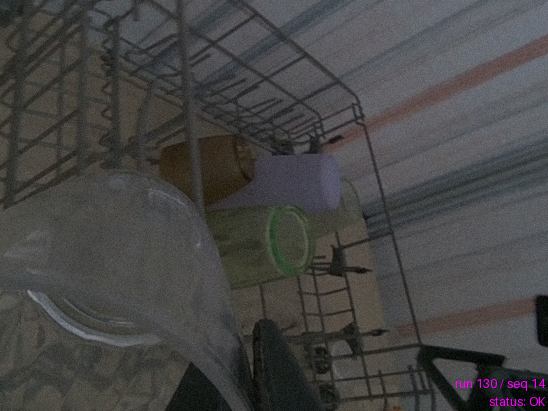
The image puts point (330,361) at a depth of 65.2 cm.
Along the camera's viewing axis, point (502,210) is 95.1 cm out.
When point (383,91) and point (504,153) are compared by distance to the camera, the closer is point (383,91).
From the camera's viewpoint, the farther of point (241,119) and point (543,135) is point (543,135).
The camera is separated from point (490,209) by 96.5 cm.
